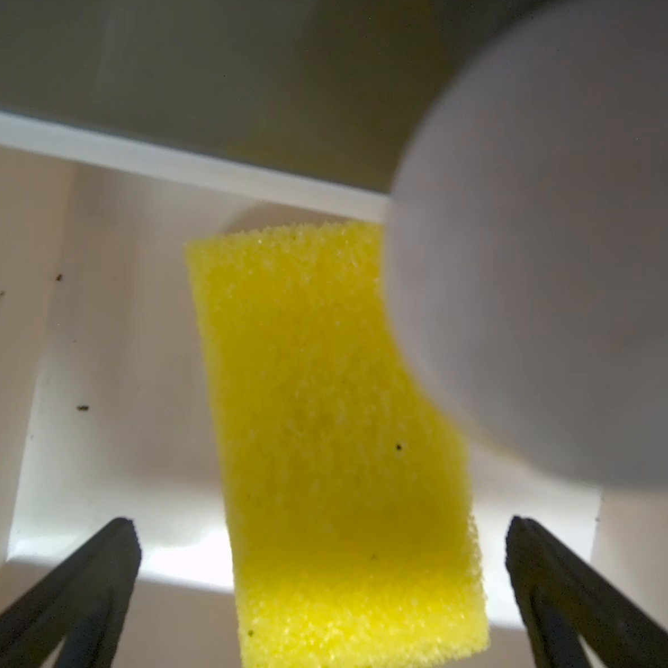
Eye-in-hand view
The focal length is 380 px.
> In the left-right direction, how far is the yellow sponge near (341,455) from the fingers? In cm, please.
right: 0.4 centimeters
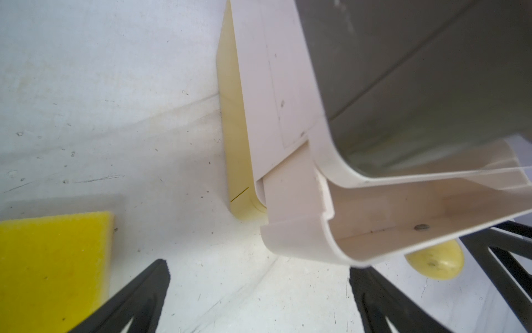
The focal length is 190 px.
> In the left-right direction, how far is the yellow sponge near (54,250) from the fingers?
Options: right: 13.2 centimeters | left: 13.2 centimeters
left: 13.2 centimeters
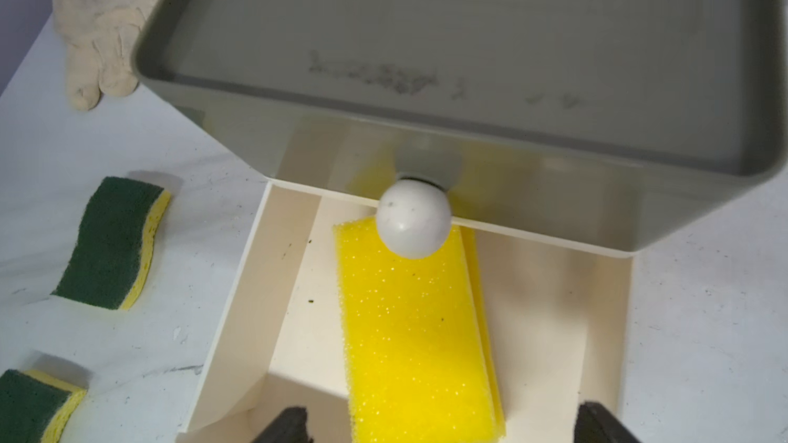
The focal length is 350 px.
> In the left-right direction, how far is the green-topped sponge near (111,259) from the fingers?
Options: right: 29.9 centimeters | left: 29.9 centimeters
left: 29.9 centimeters
